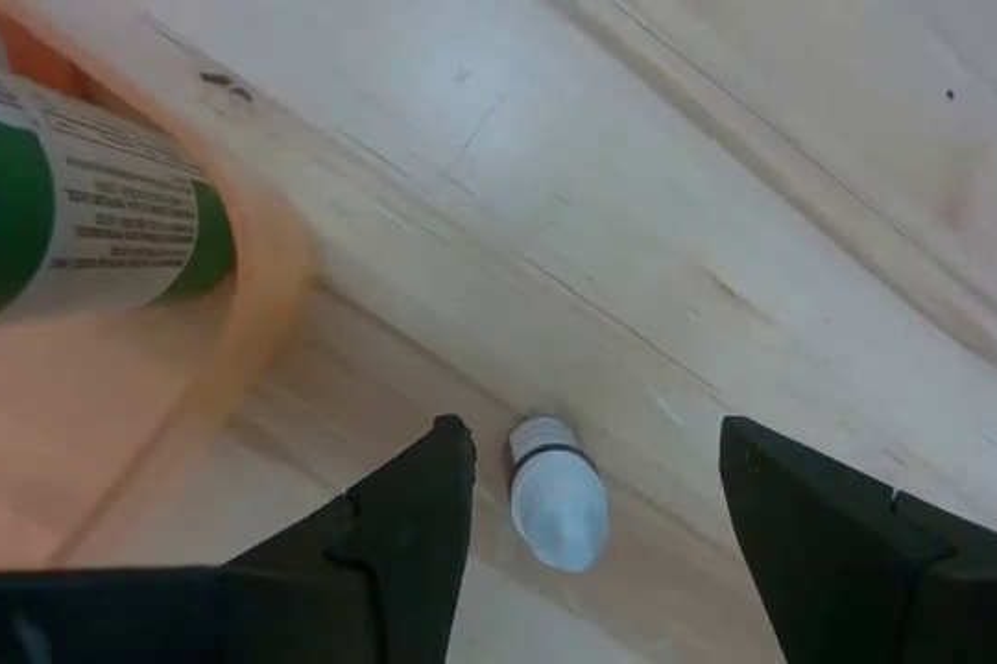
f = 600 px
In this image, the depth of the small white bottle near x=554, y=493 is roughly 11 centimeters.
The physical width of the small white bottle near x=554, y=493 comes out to 2 centimeters.
